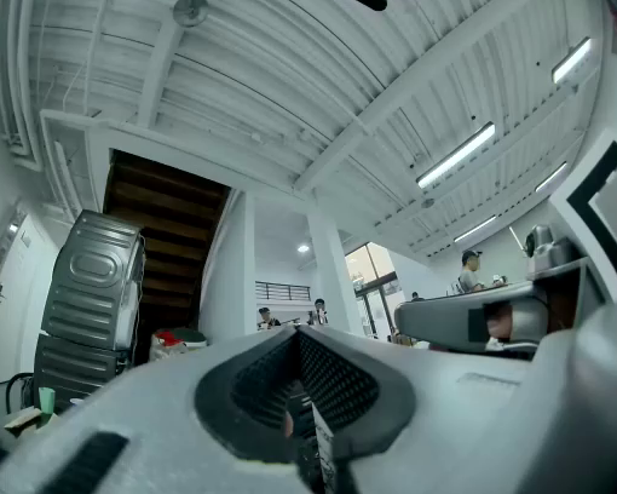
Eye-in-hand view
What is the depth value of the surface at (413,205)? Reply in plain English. Looking through the camera, the surface at (413,205) is about 275.9 centimetres away.
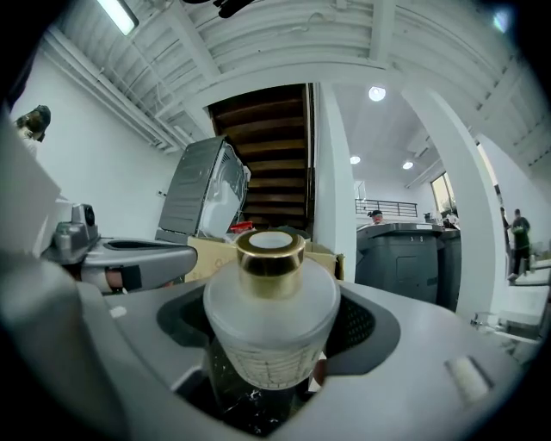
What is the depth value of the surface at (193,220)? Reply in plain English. Looking through the camera, the surface at (193,220) is about 76.1 centimetres away.
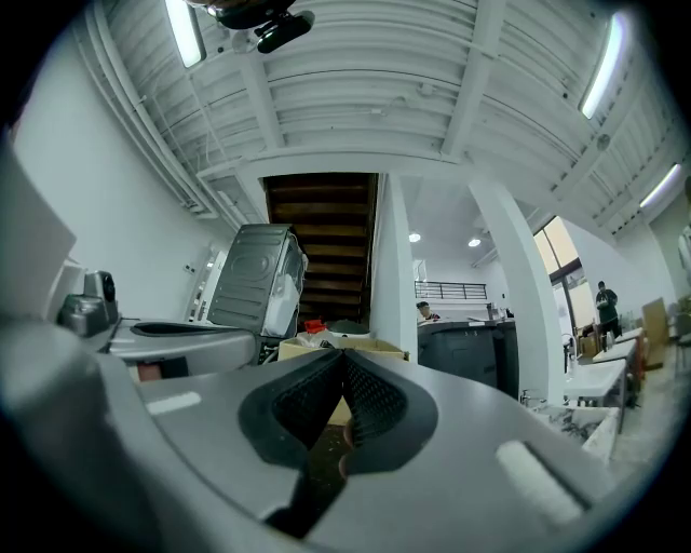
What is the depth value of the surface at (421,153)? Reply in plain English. Looking through the camera, the surface at (421,153) is about 115.7 centimetres away.
